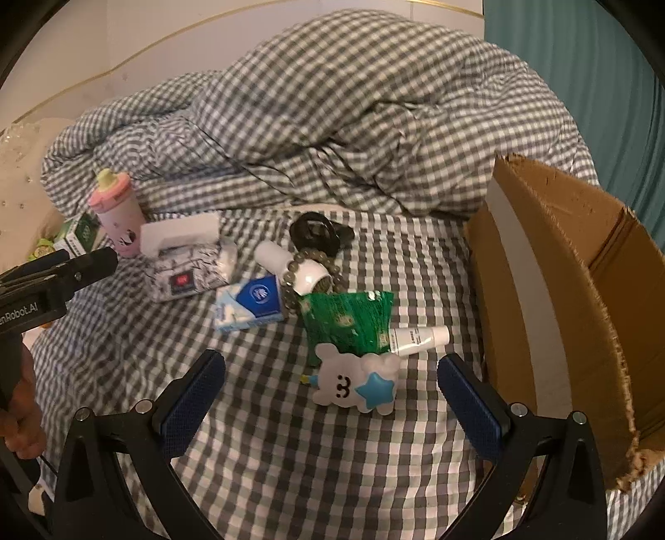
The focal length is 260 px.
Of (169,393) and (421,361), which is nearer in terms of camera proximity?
(169,393)

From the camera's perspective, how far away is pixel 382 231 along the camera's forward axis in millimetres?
343

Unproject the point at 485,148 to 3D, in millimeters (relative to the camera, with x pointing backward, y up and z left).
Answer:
(-260, 171, -200)

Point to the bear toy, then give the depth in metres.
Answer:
[355, 384], 0.173 metres

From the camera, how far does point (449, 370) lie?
9.6cm

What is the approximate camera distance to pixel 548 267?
0.376 ft

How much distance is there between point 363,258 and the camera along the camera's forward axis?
31.1 cm

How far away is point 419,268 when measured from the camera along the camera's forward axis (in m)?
0.298

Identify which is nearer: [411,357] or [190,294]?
[411,357]

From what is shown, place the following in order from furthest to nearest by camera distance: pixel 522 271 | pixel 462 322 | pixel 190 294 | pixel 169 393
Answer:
1. pixel 190 294
2. pixel 462 322
3. pixel 522 271
4. pixel 169 393

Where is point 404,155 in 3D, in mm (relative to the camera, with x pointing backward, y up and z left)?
(-298, 161, -94)

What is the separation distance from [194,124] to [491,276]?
0.441m

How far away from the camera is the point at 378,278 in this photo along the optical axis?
0.289m

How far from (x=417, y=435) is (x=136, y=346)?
0.304 meters

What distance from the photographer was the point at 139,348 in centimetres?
22.5

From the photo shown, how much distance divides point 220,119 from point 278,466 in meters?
0.416

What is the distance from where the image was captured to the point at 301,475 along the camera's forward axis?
156 mm

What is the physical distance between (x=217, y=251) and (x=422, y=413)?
0.927 ft

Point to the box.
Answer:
(582, 299)
